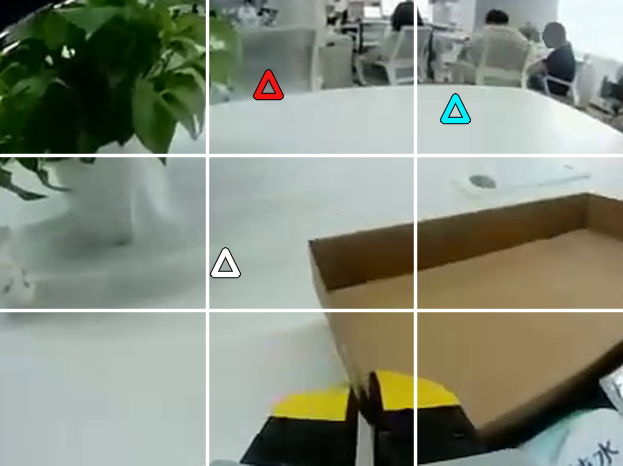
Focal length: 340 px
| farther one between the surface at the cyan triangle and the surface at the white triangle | The surface at the cyan triangle |
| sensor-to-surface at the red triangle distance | 1664 millimetres |
